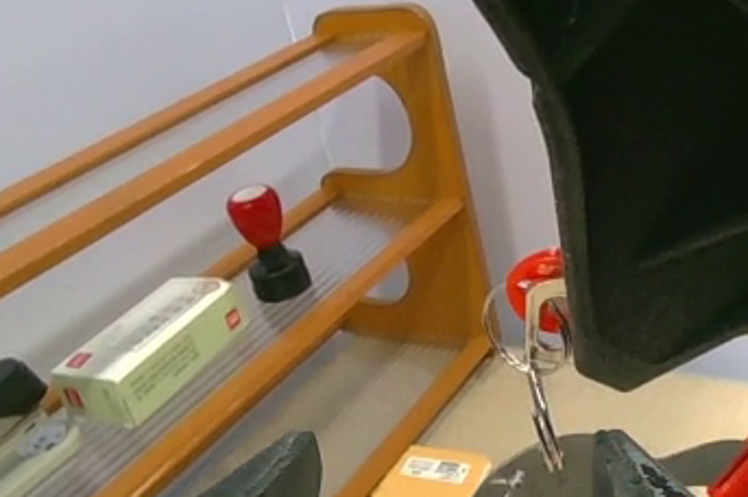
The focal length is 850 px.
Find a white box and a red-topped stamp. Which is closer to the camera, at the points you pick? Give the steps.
White box: pixel (142, 352), depth ≈ 50.0 cm
Red-topped stamp: pixel (260, 236), depth ≈ 58.2 cm
Compare the depths: 50.0 < 58.2
Closer: white box
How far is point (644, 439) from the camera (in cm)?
63.6
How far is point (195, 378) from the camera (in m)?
0.539
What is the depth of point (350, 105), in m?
0.739
